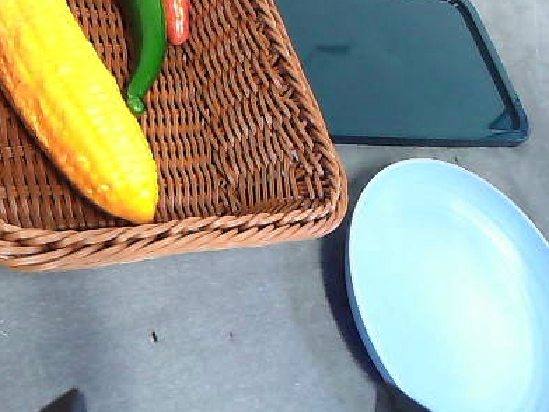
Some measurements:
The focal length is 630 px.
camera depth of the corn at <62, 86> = 277 millimetres.
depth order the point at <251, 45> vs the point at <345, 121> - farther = The point at <345, 121>.
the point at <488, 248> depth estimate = 484 millimetres.
